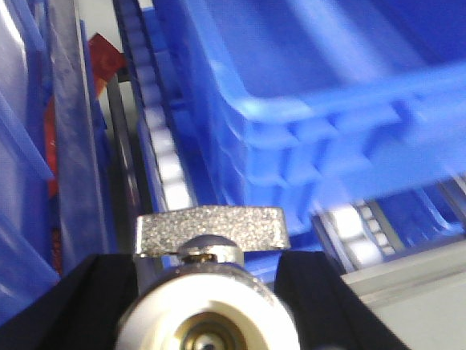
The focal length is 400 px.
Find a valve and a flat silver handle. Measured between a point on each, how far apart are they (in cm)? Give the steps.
Valve: pixel (207, 335), depth ≈ 8.5 cm
Flat silver handle: pixel (207, 228), depth ≈ 11.6 cm
Gap in the image plane ≈ 1.8 cm
Depth gap = 11.6 − 8.5 = 3.1 cm
Total distance = √(gap in the image plane² + depth gap²) = √(1.8² + 3.1²) = 3.6 cm
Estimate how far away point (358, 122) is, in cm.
23.6
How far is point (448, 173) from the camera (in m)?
0.38
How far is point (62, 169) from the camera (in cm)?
35.9
